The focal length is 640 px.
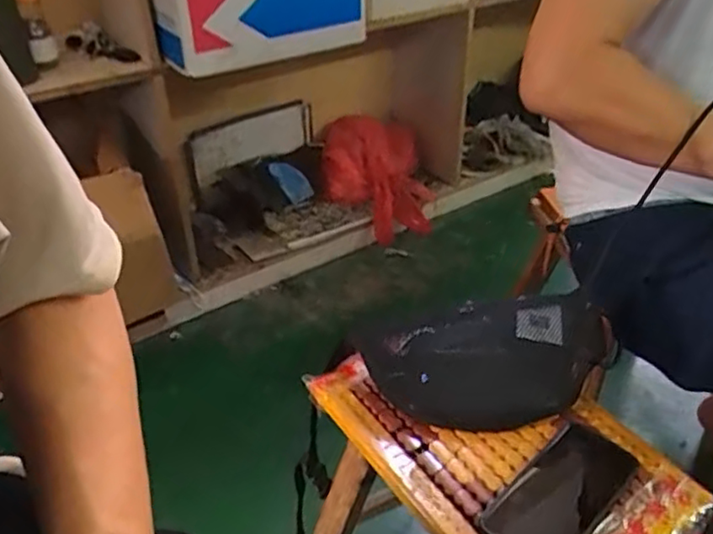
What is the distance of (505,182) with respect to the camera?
1872mm

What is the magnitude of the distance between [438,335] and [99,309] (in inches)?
18.41

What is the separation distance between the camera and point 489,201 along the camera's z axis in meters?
1.84

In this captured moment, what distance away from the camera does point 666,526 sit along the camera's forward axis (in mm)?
589

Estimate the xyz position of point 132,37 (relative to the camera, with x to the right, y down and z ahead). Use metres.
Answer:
(-0.417, -0.428, 1.200)

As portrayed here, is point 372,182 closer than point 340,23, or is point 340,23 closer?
point 340,23

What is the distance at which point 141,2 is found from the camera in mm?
1123

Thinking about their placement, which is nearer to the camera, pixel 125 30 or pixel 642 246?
pixel 642 246

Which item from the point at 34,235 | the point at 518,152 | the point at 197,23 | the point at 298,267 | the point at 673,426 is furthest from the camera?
the point at 518,152

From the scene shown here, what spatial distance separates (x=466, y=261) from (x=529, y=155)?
46.6 centimetres

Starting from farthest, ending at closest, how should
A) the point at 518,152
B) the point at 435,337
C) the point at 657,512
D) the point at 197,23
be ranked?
the point at 518,152 → the point at 197,23 → the point at 435,337 → the point at 657,512

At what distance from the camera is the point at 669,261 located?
29.45 inches

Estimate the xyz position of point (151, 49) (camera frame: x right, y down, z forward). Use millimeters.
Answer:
(-374, -398, 1175)

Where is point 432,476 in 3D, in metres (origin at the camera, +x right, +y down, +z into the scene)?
(0.075, 0.208, 0.639)

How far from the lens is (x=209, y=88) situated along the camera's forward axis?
1.21 metres

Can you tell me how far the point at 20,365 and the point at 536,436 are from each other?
0.50 metres

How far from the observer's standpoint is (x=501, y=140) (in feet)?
6.46

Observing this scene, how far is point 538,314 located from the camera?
75.9 centimetres

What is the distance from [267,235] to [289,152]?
273 mm

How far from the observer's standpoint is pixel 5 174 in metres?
0.32

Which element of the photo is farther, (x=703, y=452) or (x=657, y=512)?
(x=703, y=452)

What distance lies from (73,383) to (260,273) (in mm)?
1189

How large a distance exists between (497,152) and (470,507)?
4.781 ft
